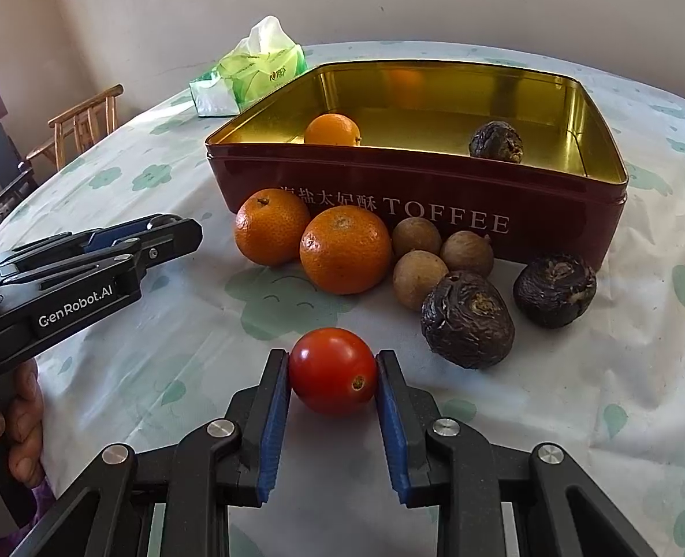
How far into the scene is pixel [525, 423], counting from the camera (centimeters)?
around 10.6 centimeters

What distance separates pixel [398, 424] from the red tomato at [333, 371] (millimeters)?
around 29 millimeters

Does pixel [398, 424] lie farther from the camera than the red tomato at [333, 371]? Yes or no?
no

